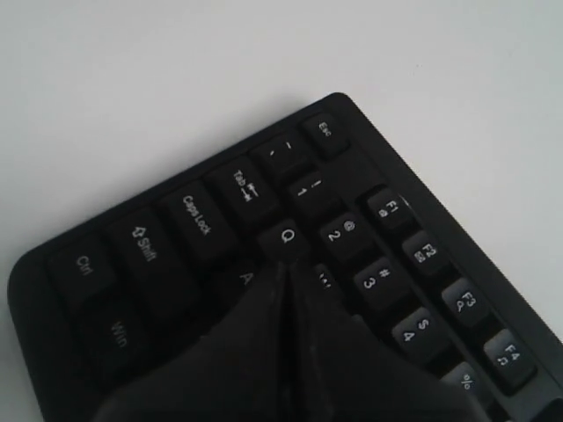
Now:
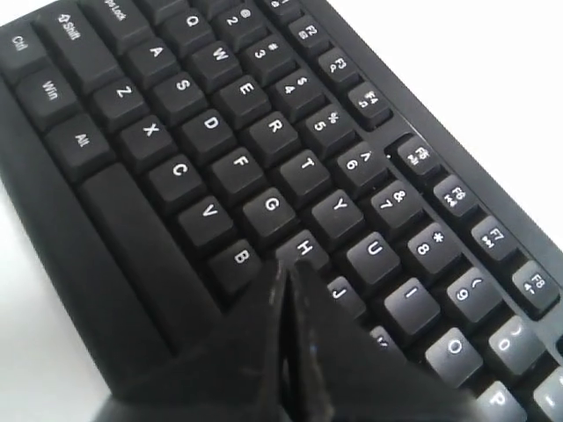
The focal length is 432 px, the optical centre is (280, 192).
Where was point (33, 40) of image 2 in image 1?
[104, 263]
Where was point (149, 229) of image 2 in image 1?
out of view
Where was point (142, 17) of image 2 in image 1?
[231, 230]
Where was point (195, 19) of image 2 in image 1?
[291, 233]
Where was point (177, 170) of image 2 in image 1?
out of view
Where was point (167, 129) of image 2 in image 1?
hidden
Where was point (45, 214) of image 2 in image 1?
out of view
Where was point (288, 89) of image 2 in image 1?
[407, 336]
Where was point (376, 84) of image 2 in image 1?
[512, 326]
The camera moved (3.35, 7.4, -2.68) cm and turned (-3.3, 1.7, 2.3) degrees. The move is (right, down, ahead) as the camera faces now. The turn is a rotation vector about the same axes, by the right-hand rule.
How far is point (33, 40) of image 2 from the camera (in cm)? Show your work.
Same point in image 1: (104, 263)
Lens distortion: small
Corrected for the turn = (104, 263) rotated by (3.3, -1.7, -2.3) degrees = (93, 246)
Shift in y = 246 − 40 = 206 px
Pixels from centre = 246 − 192 = 54 px
Depth = (focal length × move down − pixels from centre × move ahead) / shift = (432 × 7.4 − 54 × (-2.68)) / 206 = (3196.8 − (-144.72)) / 206 = 3341.52 / 206 = 16.2 cm
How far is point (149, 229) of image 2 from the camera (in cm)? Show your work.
Same point in image 1: out of view, so can't triangulate
Depth ≈ 14.3 cm
